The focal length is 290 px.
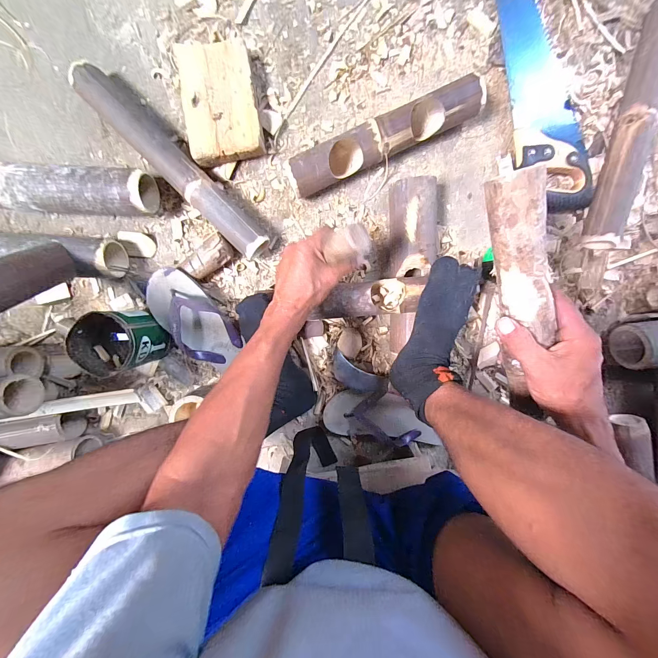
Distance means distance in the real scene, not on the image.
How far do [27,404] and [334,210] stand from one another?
1.990 feet

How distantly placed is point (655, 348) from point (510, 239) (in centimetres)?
43.1

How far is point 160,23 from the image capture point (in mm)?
466

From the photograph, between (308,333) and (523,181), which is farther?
(308,333)

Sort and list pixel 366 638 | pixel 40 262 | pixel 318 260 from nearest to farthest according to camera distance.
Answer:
pixel 366 638
pixel 318 260
pixel 40 262

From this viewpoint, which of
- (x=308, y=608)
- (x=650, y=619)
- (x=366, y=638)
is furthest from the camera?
(x=308, y=608)

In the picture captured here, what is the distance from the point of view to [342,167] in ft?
1.648

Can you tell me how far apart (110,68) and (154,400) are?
1.893 ft

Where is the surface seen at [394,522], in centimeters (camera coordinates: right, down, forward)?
(7.8, 23.3, 35.1)

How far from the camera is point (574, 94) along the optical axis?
0.472m

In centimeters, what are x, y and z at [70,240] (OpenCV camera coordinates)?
(-43.1, -14.7, 48.8)

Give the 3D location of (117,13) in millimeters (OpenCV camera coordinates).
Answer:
(-338, -504, 467)

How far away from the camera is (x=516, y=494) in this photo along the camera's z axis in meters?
0.227

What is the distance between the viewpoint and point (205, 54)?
1.453 ft

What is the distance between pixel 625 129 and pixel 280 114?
0.544m

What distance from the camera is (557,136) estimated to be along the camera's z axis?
48.9 centimetres

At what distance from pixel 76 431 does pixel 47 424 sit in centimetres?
5.0

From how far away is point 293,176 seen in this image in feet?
1.501

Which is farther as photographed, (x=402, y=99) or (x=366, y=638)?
(x=402, y=99)

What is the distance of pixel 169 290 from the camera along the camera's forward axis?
1.654 ft

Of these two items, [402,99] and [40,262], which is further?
[402,99]

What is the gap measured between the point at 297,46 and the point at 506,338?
0.551 metres

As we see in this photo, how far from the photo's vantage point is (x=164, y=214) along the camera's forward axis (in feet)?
1.715
